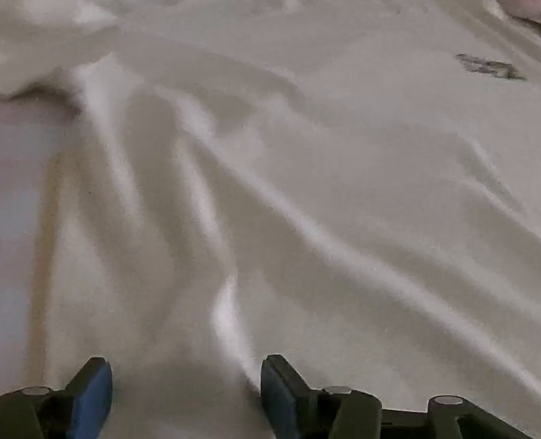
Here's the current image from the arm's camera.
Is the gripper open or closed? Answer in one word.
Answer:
Open
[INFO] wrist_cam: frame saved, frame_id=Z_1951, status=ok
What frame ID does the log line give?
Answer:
The frame ID in the log line is Z_1951.
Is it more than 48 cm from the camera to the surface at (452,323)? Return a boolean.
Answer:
false
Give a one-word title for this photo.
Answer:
Fabric
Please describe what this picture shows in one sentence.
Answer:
A pale, wrinkled piece of cloth with a small dark mark near the upper right is spread out beneath two dark gripper fingers at the bottom edge.
